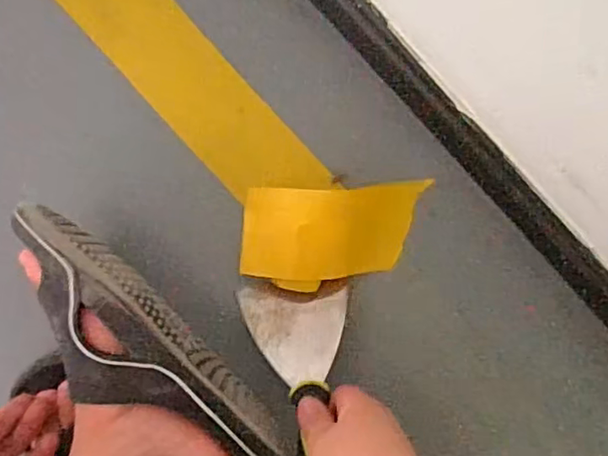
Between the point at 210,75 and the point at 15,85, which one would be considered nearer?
the point at 210,75

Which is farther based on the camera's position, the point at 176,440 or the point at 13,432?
the point at 13,432

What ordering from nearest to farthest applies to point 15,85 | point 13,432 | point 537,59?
point 537,59 → point 13,432 → point 15,85

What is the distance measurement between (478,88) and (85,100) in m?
0.403

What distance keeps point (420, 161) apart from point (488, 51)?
4.52 inches

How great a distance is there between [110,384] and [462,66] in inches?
13.35

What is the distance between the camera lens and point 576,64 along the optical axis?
392mm

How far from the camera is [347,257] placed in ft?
1.632

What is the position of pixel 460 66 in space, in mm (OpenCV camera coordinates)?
(114, -118, 422)

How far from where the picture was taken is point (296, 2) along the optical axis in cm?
49.9

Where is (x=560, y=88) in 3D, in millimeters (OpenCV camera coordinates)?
(179, -97, 404)

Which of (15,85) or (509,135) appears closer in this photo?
(509,135)

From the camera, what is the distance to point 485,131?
43.1 cm

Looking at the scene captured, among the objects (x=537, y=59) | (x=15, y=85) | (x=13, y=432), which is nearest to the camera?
(x=537, y=59)

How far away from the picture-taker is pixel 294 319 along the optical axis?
0.488 m

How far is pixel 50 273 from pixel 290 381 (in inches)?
7.89

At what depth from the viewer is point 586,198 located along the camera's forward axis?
422mm

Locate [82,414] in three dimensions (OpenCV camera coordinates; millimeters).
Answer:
(-158, 133, 411)

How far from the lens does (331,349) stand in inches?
18.65

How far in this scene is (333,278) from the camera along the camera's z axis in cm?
49.6

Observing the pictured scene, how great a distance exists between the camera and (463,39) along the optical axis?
1.362 feet

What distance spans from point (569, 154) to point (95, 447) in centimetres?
39.5

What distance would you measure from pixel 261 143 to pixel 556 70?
0.768 feet
